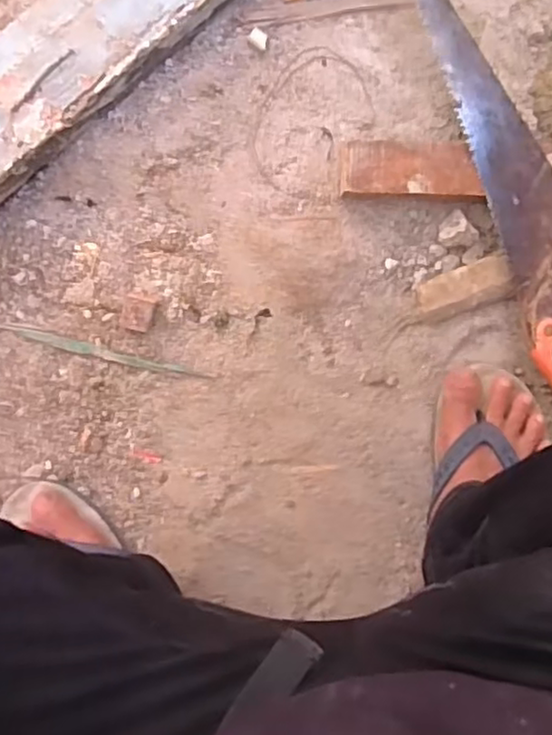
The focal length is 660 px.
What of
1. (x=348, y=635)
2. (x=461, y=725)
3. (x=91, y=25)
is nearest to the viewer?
(x=461, y=725)

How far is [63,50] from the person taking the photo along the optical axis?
0.540 m

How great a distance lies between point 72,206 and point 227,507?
0.328m

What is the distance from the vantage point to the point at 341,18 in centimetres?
61.1

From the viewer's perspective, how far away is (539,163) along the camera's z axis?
0.599m

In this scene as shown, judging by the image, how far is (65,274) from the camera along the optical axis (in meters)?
0.636

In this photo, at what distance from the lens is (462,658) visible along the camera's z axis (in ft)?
1.246

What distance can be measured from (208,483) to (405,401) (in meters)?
0.207

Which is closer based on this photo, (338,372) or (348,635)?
(348,635)

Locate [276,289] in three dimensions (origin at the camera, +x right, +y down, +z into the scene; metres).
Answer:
(0.000, -0.078, 0.629)

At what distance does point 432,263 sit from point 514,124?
149 millimetres

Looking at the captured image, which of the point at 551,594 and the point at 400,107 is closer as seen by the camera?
the point at 551,594

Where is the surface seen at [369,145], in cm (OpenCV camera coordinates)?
(8.6, -20.7, 58.7)

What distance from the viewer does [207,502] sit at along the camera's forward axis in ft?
2.141

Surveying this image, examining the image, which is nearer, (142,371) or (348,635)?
(348,635)

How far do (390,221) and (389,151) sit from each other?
0.070 metres

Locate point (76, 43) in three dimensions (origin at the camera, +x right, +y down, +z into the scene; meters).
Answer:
(-0.180, -0.293, 0.546)

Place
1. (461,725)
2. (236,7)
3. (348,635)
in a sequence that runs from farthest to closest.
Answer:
(236,7) → (348,635) → (461,725)

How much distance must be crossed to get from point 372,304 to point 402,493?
0.186m

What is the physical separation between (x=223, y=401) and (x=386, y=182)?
26.0 cm

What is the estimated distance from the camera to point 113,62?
0.553 metres

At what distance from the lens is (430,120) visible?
24.58 inches

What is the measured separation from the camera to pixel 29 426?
658 mm
